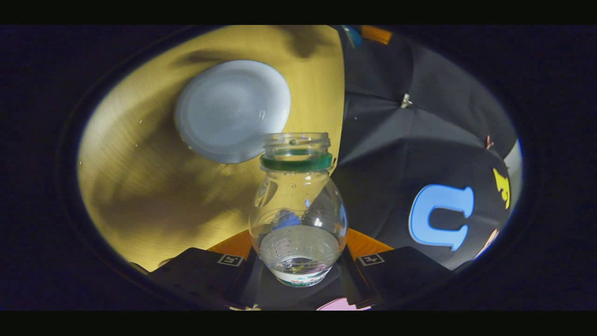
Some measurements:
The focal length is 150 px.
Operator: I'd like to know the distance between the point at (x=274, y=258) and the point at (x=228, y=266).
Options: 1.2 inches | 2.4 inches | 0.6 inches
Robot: 1.2 inches
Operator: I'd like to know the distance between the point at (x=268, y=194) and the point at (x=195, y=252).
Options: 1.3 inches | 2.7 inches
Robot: 2.7 inches
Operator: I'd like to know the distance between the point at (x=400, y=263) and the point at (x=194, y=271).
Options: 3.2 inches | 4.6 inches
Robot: 4.6 inches
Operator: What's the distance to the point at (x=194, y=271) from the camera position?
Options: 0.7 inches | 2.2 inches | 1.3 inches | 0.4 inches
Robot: 2.2 inches
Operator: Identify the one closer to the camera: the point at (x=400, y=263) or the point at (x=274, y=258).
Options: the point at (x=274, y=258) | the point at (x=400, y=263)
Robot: the point at (x=400, y=263)
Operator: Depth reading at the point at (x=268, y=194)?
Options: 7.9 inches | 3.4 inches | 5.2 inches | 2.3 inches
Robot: 3.4 inches
